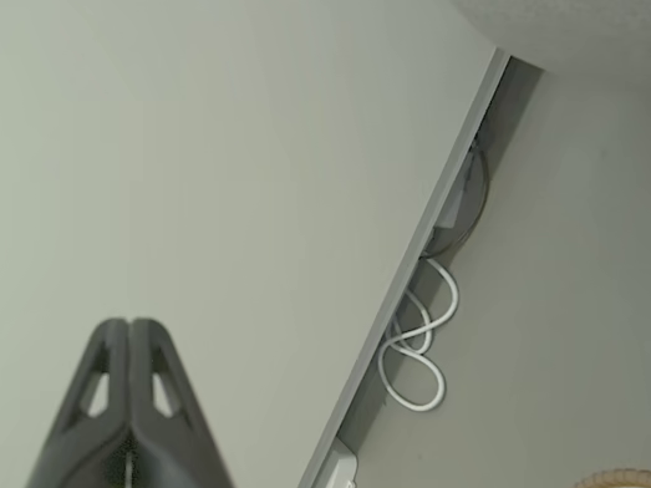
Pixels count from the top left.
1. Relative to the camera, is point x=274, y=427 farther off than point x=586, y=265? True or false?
true
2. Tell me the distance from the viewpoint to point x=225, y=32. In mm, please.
673 mm
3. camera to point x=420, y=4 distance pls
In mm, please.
737 mm
